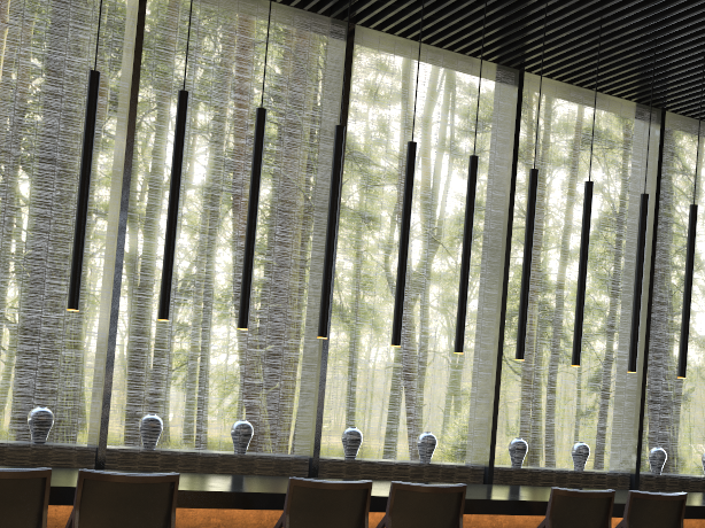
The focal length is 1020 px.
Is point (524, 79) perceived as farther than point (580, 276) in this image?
Yes

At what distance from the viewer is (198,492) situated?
205 inches

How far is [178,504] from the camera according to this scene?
5144mm

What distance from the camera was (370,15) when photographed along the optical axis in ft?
24.1

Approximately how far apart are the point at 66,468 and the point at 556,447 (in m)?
4.03

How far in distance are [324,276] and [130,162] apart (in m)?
1.65

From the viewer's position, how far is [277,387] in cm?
714

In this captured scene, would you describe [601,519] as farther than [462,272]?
No

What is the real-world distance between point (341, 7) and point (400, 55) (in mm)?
702

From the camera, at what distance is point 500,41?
7.70 meters

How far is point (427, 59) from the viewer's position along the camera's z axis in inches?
320

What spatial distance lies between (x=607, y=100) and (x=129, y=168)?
416 cm

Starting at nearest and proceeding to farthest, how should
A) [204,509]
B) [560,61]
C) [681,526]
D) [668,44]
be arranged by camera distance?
[204,509]
[681,526]
[668,44]
[560,61]

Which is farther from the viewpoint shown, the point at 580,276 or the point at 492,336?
the point at 492,336

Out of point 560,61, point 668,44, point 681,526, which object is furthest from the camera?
point 560,61

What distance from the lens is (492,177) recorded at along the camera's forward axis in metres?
8.08

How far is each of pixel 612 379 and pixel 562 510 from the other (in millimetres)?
2992

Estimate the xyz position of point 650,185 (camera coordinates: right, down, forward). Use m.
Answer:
(2.58, -0.68, 8.79)

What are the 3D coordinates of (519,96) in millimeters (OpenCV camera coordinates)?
(1327, -1315, 8172)

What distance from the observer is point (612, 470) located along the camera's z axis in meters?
8.68

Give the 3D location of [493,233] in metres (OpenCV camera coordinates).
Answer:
(1.11, -0.24, 8.04)

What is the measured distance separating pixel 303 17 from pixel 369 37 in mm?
523

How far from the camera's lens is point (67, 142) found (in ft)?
64.1
